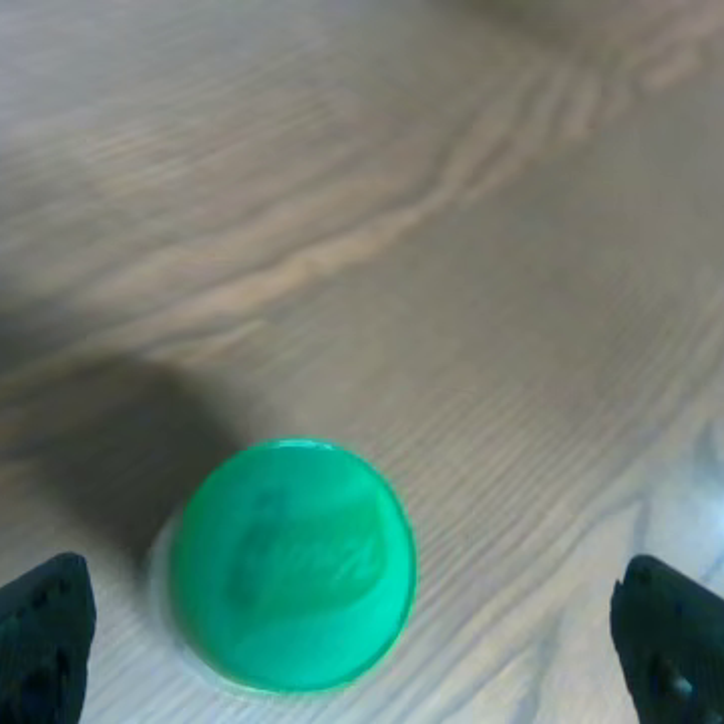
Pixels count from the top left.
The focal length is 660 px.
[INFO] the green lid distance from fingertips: 7.6 centimeters.
